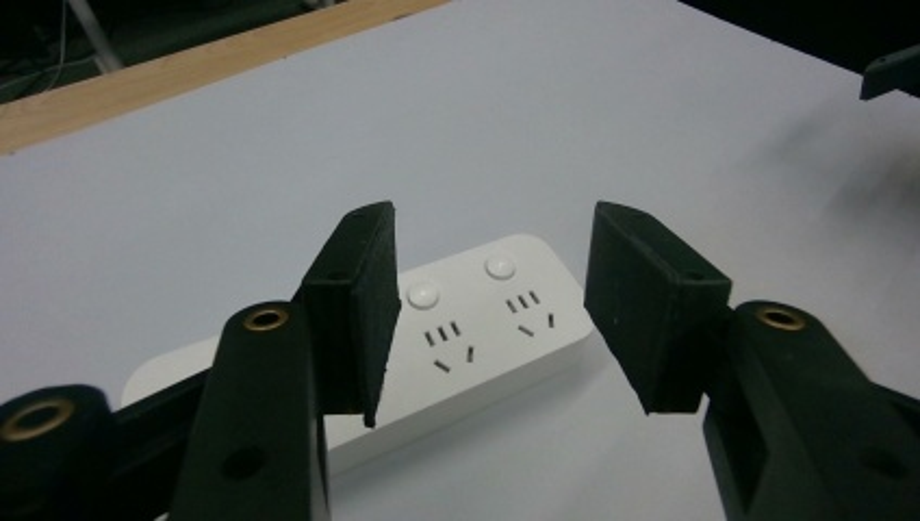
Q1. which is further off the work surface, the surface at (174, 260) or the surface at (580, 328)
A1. surface at (580, 328)

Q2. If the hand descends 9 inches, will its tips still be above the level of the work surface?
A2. No.

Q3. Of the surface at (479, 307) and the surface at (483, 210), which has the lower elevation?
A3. surface at (483, 210)

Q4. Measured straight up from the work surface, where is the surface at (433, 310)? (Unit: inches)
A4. 1.3

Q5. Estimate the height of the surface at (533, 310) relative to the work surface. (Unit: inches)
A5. 1.2

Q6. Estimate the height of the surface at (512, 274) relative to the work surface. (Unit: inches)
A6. 1.3

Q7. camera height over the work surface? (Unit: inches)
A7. 8.7

